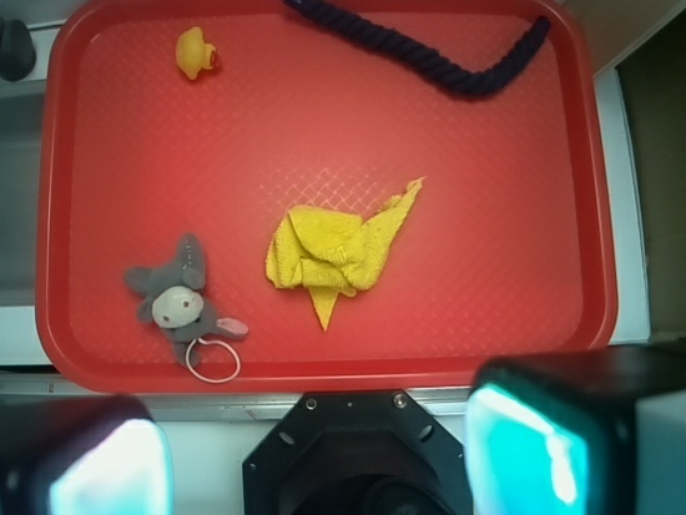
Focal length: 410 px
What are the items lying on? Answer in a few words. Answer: A red tray
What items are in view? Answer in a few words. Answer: Rubber duck, dark rope, yellow cloth, gray plush keychain
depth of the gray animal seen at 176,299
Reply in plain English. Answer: I'd say 270 mm.
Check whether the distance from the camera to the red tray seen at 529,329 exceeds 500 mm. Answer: no
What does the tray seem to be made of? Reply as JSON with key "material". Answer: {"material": "plastic"}
